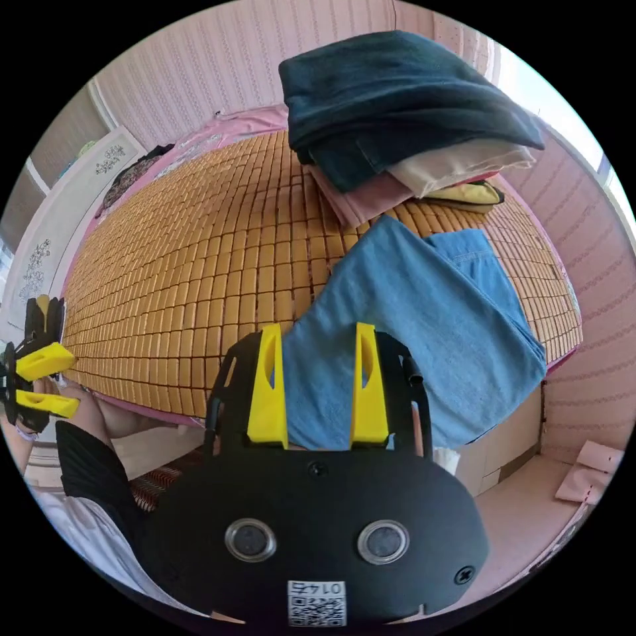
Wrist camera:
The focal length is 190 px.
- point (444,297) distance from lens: 16cm
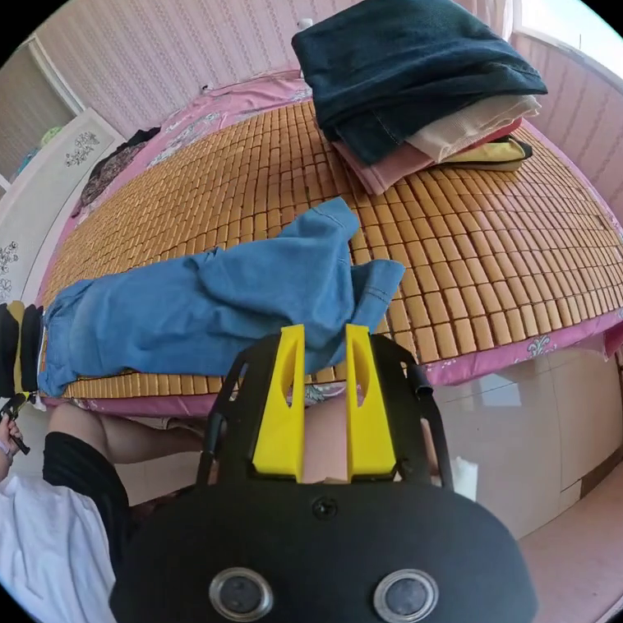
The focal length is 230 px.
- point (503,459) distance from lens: 48cm
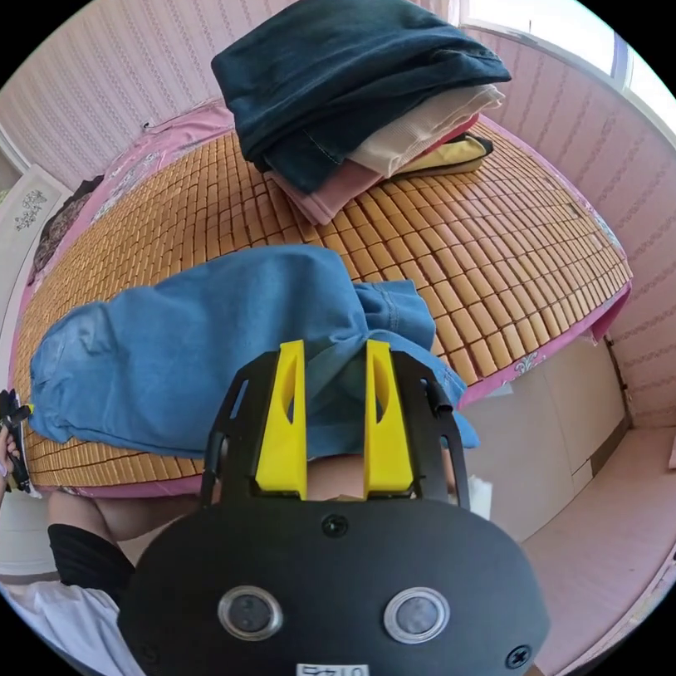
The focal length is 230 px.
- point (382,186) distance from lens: 31cm
